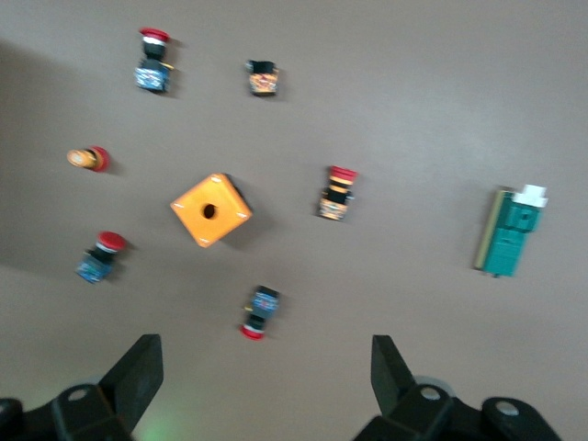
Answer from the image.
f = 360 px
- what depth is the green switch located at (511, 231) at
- 50.2 cm
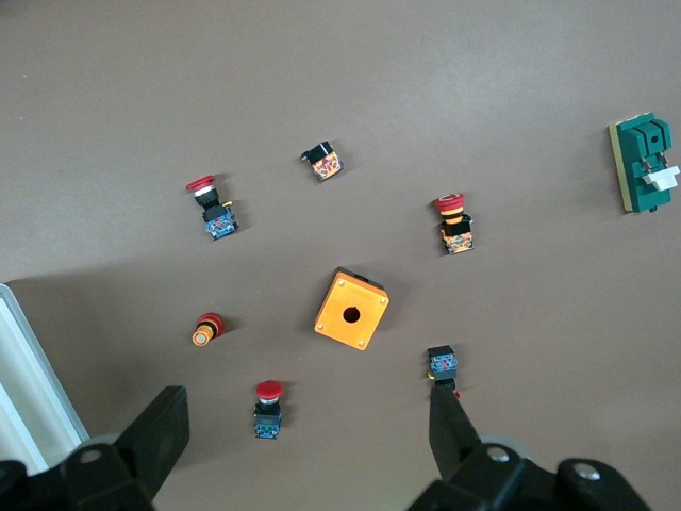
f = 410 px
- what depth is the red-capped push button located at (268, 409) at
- 59.6 cm
